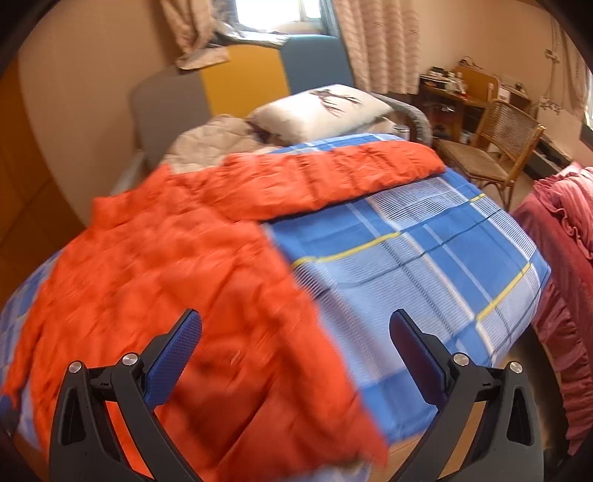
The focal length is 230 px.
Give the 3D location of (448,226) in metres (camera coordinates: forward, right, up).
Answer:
(0.286, 0.226, 0.032)

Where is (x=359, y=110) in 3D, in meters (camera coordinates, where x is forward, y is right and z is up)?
(0.752, 0.245, 0.535)

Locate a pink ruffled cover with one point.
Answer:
(567,267)

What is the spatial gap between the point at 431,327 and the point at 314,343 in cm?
12.7

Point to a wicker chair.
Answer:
[493, 144]

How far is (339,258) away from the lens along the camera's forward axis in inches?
10.68

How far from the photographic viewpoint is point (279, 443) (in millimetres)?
117

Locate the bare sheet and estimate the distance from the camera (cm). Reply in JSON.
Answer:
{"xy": [426, 267], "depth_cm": 24.6}

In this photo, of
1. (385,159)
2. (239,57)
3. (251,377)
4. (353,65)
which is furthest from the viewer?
(353,65)

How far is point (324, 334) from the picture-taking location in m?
0.172

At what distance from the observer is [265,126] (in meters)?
0.768

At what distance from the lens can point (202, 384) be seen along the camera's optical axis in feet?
0.492

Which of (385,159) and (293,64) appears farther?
(293,64)

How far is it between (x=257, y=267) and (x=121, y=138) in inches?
59.86

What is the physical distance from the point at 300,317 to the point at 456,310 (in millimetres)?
174

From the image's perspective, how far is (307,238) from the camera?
0.989ft

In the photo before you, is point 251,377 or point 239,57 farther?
point 239,57

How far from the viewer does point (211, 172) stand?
389mm

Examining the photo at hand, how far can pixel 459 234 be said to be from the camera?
0.272 metres

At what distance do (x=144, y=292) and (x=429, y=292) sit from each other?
1.087 feet
